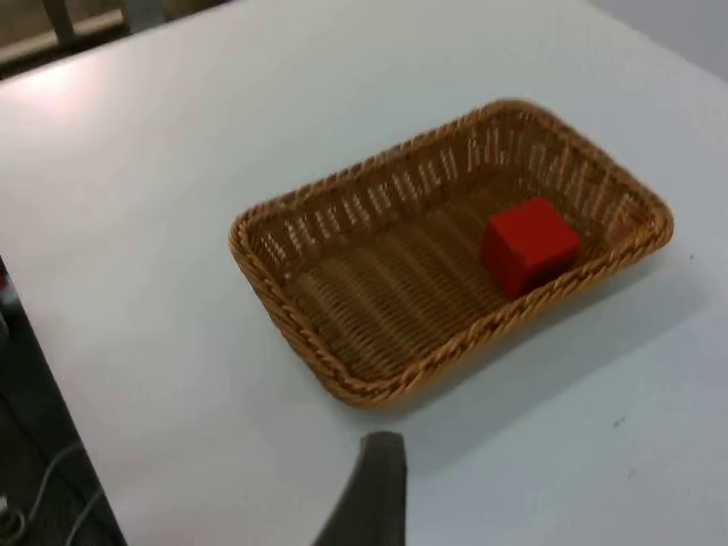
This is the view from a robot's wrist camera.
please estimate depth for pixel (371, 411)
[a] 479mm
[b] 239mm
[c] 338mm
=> a
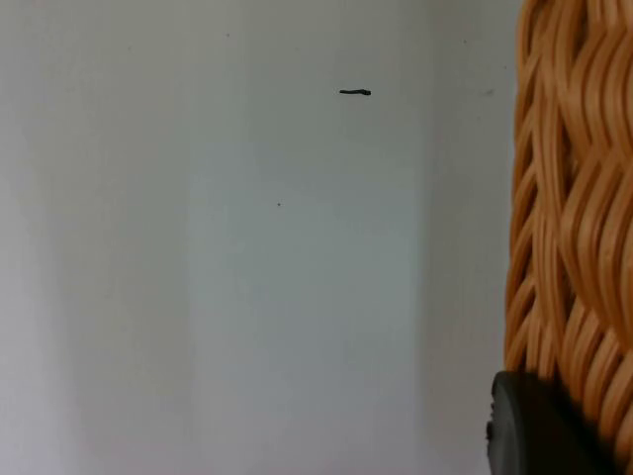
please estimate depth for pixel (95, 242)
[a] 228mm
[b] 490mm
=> a
